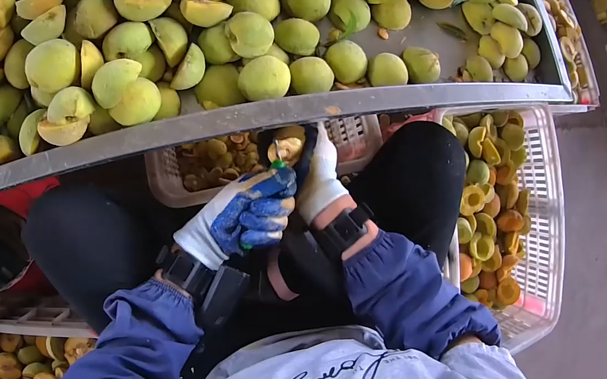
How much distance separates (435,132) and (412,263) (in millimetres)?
208

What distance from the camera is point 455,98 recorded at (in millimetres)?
385

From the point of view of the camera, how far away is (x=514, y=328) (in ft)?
2.22

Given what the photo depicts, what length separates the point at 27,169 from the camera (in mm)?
276

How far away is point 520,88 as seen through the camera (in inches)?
16.22

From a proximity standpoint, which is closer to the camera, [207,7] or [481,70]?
[207,7]

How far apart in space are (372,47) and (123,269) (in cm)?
40.2

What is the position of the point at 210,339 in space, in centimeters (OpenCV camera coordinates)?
(-10.1, 16.9, 35.1)

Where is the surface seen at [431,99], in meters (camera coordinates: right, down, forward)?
(0.152, -0.105, 0.377)

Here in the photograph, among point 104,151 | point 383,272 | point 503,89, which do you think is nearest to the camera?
point 104,151

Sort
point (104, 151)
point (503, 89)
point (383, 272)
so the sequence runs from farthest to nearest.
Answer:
point (503, 89) → point (383, 272) → point (104, 151)

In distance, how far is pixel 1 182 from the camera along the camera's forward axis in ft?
0.89

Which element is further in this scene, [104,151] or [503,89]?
[503,89]

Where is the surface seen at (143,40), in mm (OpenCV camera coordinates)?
(-154, -155, 297)

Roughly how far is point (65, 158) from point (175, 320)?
20.6cm

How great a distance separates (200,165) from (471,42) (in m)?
0.58

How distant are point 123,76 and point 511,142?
74.5 cm

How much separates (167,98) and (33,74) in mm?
149

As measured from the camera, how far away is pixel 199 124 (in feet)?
1.05

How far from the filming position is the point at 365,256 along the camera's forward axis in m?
0.37

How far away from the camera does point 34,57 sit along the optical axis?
240 mm

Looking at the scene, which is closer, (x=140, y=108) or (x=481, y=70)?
(x=140, y=108)

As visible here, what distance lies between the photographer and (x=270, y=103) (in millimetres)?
334
